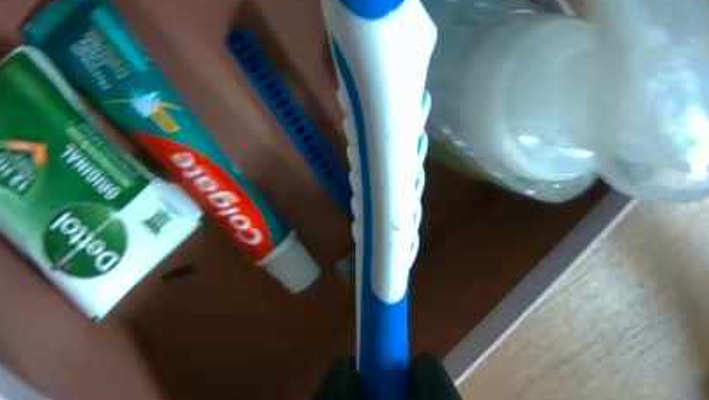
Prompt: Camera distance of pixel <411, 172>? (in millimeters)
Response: about 79 mm

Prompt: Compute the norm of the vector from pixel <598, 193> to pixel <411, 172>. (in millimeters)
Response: about 152 mm

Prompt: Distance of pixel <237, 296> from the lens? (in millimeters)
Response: about 261 mm

